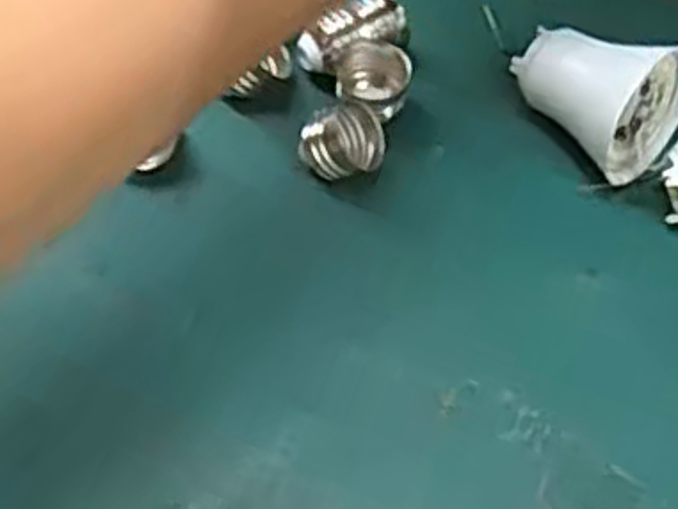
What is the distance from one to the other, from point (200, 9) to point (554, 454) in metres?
0.182

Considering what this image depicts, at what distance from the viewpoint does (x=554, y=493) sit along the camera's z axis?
1.129 ft

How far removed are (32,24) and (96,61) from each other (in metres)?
0.018

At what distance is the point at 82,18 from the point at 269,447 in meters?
0.159

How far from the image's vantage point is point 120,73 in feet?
0.843

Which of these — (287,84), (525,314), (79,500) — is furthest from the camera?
(287,84)

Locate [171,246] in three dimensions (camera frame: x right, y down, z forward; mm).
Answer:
(-58, -3, 379)

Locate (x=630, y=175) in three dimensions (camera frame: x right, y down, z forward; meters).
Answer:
(0.108, -0.029, 0.398)

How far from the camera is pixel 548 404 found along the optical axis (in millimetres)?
357

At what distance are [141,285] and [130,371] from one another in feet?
0.101

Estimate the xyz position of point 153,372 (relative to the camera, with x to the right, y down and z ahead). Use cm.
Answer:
(-6.0, 3.8, 35.8)

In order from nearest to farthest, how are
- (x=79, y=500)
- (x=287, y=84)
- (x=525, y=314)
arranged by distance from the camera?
(x=79, y=500), (x=525, y=314), (x=287, y=84)

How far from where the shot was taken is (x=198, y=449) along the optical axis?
348mm

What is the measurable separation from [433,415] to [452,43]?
15.1 centimetres

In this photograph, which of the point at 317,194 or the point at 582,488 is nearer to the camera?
the point at 582,488

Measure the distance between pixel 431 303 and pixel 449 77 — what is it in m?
0.095

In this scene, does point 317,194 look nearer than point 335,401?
No

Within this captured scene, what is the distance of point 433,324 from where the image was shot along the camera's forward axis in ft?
1.231

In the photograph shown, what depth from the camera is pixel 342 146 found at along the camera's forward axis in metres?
0.387

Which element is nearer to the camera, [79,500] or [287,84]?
[79,500]

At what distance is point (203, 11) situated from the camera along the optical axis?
266 millimetres

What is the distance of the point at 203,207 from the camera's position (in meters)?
0.388

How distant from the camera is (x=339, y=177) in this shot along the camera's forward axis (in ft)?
1.304
